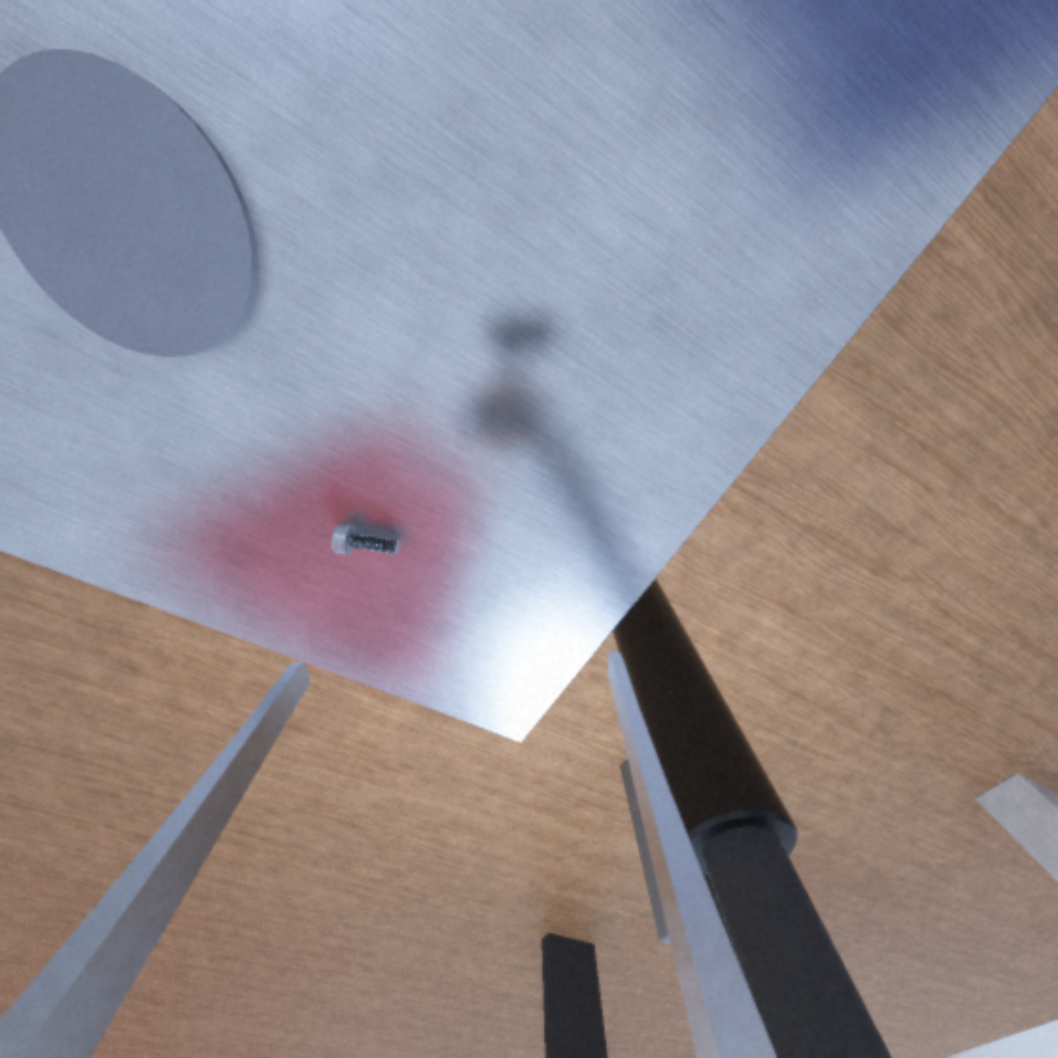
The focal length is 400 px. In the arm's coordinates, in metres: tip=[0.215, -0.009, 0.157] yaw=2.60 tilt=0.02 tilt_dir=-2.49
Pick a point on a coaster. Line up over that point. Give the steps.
Coaster: at (121, 206)
Spot straight below the gripper: (493, 487)
Gap right in the image ≈ -0.128 m
Gap up in the image ≈ 0.117 m
Image right, in the arm's axes = (cos(yaw), sin(yaw)) = (cos(2.60), sin(2.60)) = (-0.857, 0.516)
Image up, in the arm's axes = (-sin(yaw), cos(yaw)) = (-0.516, -0.857)
Move = gap right × image right + gap up × image up = -0.128 × (-0.857, 0.516) + 0.117 × (-0.516, -0.857) = (0.049, -0.166) m
Goal = tip + move = (0.215, -0.009) + (0.049, -0.166) = (0.264, -0.175) m
Distance to move = √(0.049² + (-0.166)²) = 0.173 m
Lined up before moving (within 0.02 m)? 0.173 ≥ 0.02, so no
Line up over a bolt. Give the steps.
Bolt: at (363, 541)
Spot straight below the gripper: (493, 487)
Gap right in the image ≈ -0.067 m
Gap up in the image ≈ -0.021 m
Image right, in the arm's axes = (cos(yaw), sin(yaw)) = (cos(2.60), sin(2.60)) = (-0.857, 0.516)
Image up, in the arm's axes = (-sin(yaw), cos(yaw)) = (-0.516, -0.857)
Move = gap right × image right + gap up × image up = -0.067 × (-0.857, 0.516) + (-0.021) × (-0.516, -0.857) = (0.068, -0.017) m
Goal = tip + move = (0.215, -0.009) + (0.068, -0.017) = (0.283, -0.026) m
Distance to move = √(0.068² + (-0.017)²) = 0.070 m
Lined up before moving (within 0.02 m)? 0.070 ≥ 0.02, so no
